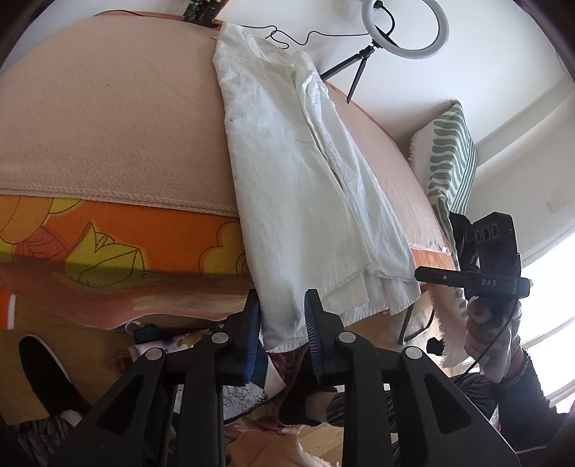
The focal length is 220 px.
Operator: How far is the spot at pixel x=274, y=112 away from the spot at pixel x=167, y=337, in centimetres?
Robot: 42
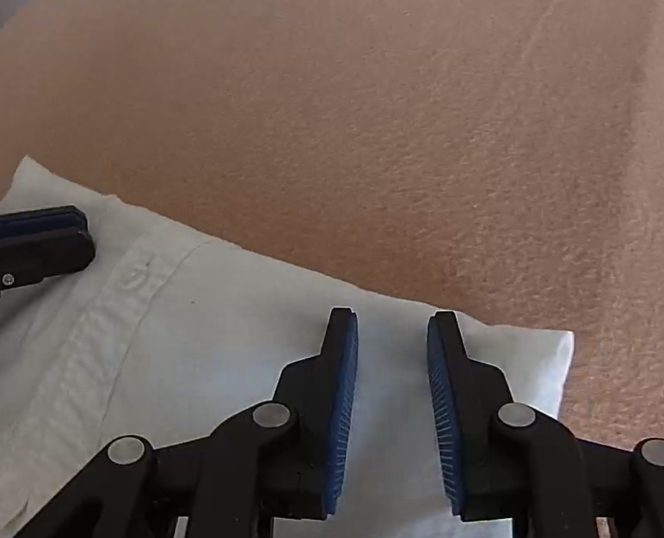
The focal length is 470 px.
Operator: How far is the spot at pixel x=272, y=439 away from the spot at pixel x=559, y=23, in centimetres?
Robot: 21
